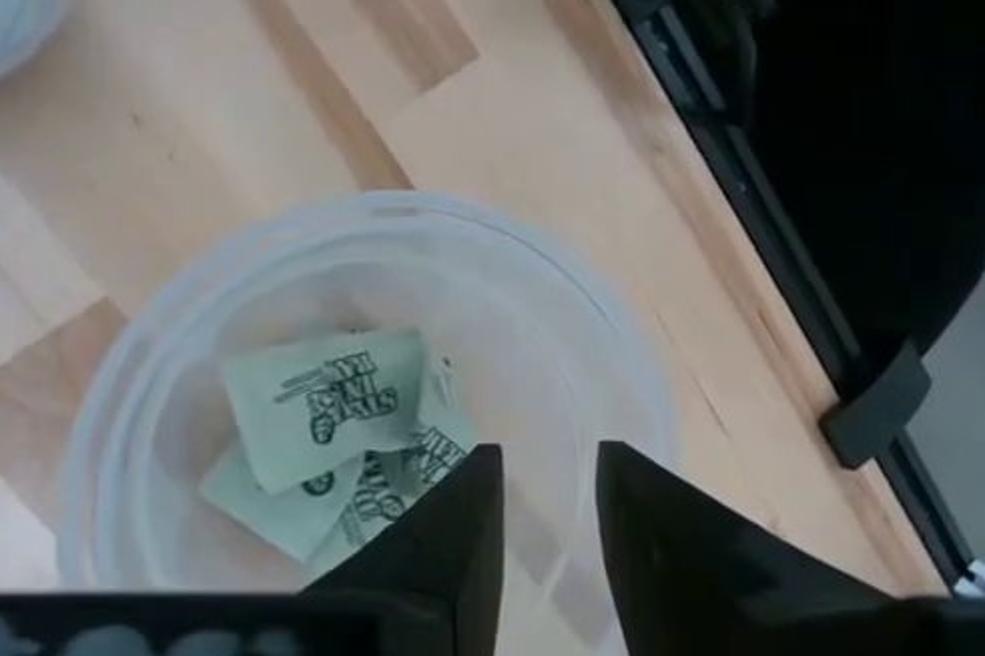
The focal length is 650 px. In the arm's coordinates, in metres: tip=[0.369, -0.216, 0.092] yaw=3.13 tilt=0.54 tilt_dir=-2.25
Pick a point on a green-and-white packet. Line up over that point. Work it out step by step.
Green-and-white packet: pixel (321, 392)
Spot straight below the gripper: (441, 447)
Error right in the image: about -0.033 m
Error up in the image: about 0.016 m
Image right, in the arm's axes = (cos(yaw), sin(yaw)) = (cos(3.13), sin(3.13)) = (-1.000, 0.012)
Image up, in the arm's axes = (-sin(yaw), cos(yaw)) = (-0.012, -1.000)
Move = error right * image right + error up * image up = -0.033 * (-1.000, 0.012) + 0.016 * (-0.012, -1.000) = (0.033, -0.016) m
Target = tip + move = (0.369, -0.216) + (0.033, -0.016) = (0.402, -0.232) m
Distance to move = sqrt(0.033^2 + (-0.016)^2) = 0.037 m
Lined up to begin with (within 0.02 m)? 0.037 >= 0.02, so no
